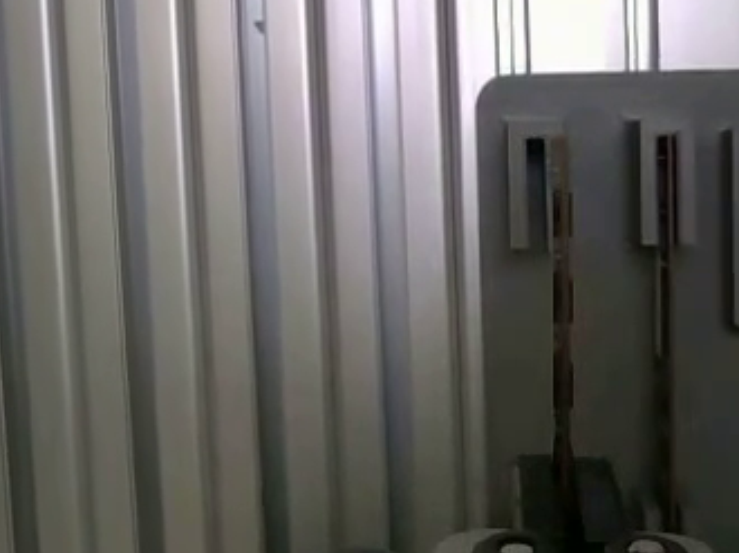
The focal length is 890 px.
> Looking at this photo, what's the depth of the surface at (x=410, y=475)?
about 11.0 inches
> Tell me the distance between the surface at (x=708, y=435) and the surface at (x=366, y=359).
about 4.2 inches
> How far is the surface at (x=410, y=475) from the surface at (x=379, y=395)?
about 1.1 inches
